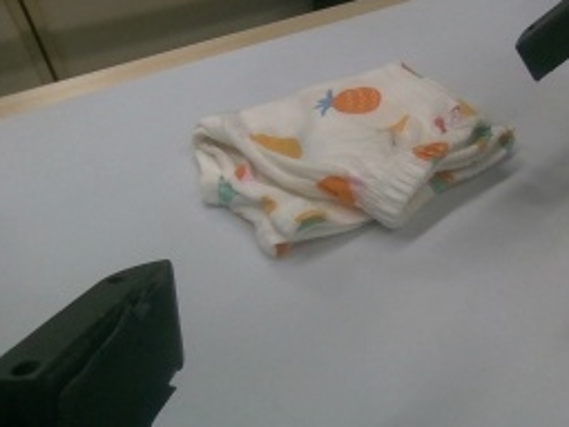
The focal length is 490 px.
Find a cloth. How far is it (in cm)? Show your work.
Position in the image: (353, 153)
Opposite edges: (203, 201), (484, 119)
Apparent size = √((484 - 203)² + (201 - 119)²) = 293 px
True size ≈ 15.1 cm
Distance from the camera = focal length · true size / apparent size = 490 · 15.1 / 293 = 25.3 cm
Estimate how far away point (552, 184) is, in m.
0.26
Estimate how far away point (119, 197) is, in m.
0.26
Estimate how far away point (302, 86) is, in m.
0.36
